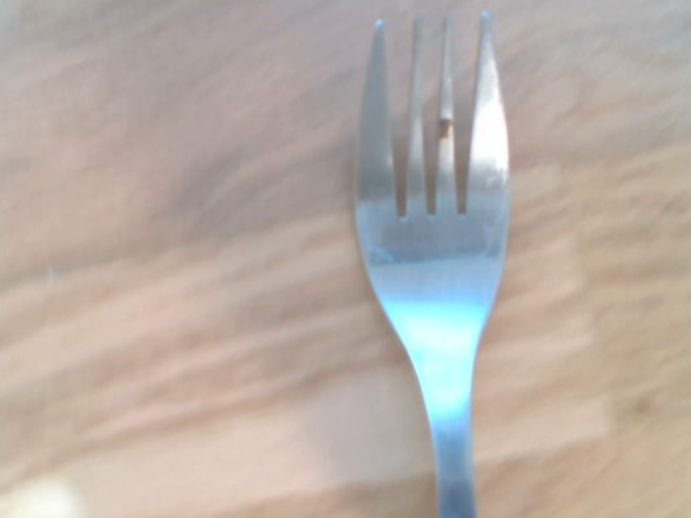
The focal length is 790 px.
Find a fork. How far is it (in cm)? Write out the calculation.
Pixel: (432, 259)
Opposite edges: (365, 265), (502, 265)
Size in the image = 502 - 365 = 137 px
Real size ≈ 2.5 cm
Depth = focal length * real size / size in the image = 790 * 2.5 / 137 = 14.4 cm
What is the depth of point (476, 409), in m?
0.152
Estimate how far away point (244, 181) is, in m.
0.153
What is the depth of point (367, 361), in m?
0.153
